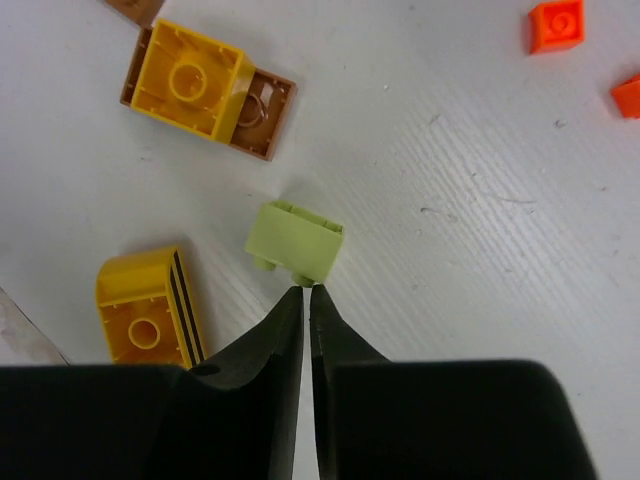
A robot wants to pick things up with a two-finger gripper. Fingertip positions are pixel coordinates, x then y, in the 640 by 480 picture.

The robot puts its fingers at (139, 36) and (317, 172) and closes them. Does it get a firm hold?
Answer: Yes

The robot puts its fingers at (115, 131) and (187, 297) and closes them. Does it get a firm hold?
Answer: No

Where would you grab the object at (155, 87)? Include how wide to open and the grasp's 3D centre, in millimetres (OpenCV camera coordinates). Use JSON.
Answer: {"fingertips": [[206, 167], [252, 35]], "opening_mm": 54, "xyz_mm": [-37, -55, 156]}

